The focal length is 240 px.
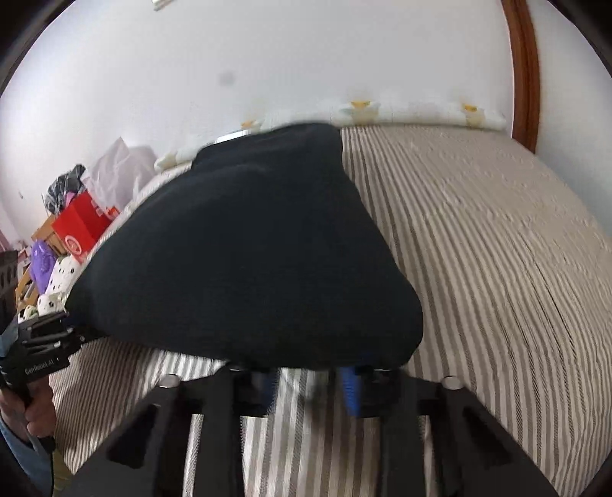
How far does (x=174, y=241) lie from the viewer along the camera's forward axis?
132mm

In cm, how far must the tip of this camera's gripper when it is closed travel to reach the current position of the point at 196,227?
9.5

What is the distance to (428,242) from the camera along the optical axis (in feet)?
0.605

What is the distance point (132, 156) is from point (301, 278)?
0.706m

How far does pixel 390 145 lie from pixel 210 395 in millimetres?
392

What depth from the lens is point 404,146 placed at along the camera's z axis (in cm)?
32.8

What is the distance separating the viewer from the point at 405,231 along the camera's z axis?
0.199 metres

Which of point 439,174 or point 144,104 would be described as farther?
point 144,104

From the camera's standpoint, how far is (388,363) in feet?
0.277

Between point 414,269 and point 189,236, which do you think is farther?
point 414,269

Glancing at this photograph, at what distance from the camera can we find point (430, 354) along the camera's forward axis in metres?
0.126

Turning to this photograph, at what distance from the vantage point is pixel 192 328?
0.102 metres

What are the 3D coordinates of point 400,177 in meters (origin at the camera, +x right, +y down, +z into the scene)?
(0.108, -0.102, 0.263)

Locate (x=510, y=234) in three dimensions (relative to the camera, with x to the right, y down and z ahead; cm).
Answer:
(19.7, -2.5, 17.1)

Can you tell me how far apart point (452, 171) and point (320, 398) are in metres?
0.304

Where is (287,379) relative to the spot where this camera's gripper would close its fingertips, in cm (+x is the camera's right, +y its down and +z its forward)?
(-1.6, 3.7, 0.3)

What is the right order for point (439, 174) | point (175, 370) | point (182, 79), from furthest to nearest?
point (182, 79)
point (439, 174)
point (175, 370)

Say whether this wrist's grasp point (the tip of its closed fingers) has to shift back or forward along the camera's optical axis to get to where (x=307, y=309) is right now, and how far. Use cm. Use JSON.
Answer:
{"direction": "back", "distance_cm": 3.1}

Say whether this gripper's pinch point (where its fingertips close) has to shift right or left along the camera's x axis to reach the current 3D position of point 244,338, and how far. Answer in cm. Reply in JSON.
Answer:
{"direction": "left", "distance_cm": 3.0}

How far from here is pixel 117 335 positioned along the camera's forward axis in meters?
0.114

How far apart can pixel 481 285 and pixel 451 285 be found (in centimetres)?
2.7

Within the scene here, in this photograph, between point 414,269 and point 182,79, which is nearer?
point 414,269

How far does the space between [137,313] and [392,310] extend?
0.459 ft

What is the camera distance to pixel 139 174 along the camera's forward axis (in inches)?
20.39

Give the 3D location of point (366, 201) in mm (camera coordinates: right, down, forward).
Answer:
(57, -62, 238)

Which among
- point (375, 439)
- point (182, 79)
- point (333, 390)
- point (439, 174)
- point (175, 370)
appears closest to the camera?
point (375, 439)

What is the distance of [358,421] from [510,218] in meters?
0.244
